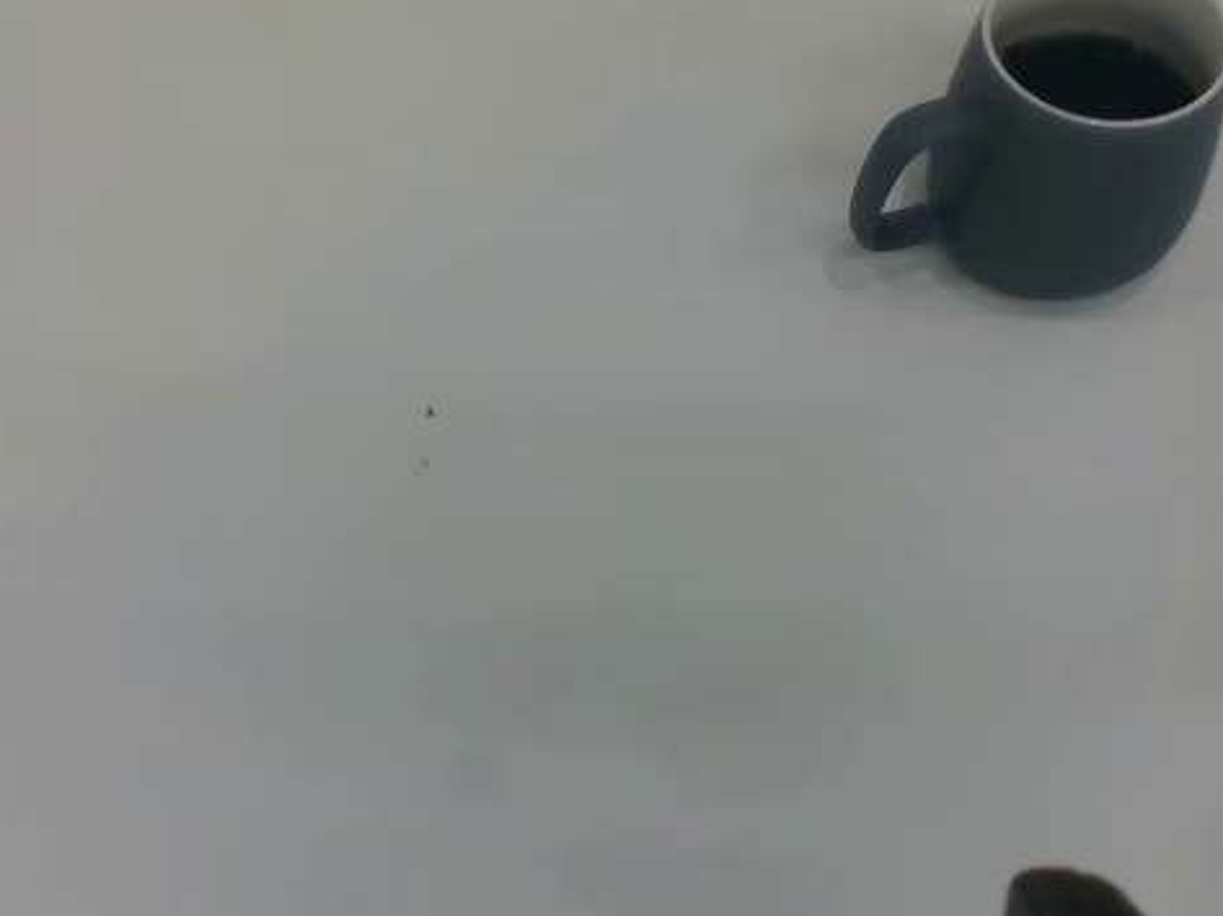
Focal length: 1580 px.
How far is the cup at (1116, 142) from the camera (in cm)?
52.3
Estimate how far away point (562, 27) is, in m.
0.62
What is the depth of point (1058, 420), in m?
0.54
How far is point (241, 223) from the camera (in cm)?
58.5
